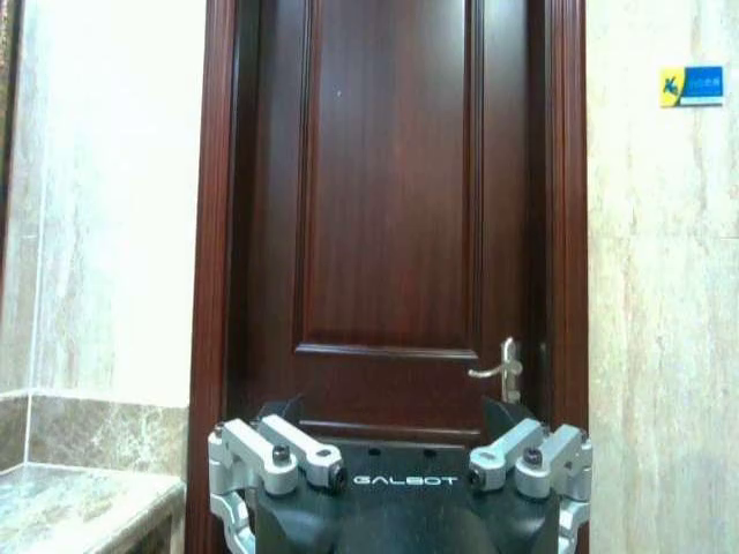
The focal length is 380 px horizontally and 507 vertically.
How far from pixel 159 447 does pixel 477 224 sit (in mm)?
783

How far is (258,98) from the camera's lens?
0.919 m

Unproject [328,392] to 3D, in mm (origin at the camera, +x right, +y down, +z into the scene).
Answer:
(-113, 198, 871)

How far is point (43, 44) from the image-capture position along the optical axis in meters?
0.866

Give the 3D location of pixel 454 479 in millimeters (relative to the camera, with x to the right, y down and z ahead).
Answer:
(26, 51, 126)

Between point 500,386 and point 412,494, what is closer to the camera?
point 412,494

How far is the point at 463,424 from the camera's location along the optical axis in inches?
33.37

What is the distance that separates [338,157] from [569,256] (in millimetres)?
535

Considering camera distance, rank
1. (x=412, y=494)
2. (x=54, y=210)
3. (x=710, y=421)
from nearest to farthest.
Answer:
1. (x=412, y=494)
2. (x=710, y=421)
3. (x=54, y=210)

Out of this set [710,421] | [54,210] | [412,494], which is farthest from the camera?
[54,210]

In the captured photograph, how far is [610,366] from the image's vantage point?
740mm

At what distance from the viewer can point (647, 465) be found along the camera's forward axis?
0.725 meters

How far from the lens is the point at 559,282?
0.745 metres

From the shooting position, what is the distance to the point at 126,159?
0.844 m

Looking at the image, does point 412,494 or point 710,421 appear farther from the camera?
point 710,421

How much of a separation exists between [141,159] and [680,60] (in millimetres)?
1165

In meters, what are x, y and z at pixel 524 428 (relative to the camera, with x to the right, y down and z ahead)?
(0.056, 0.043, 0.143)

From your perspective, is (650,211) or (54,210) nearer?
(650,211)

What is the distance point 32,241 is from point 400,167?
840 mm

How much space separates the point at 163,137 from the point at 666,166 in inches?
42.27

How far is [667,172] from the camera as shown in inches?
29.80

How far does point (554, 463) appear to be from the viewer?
0.129m

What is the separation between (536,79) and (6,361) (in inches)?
48.37
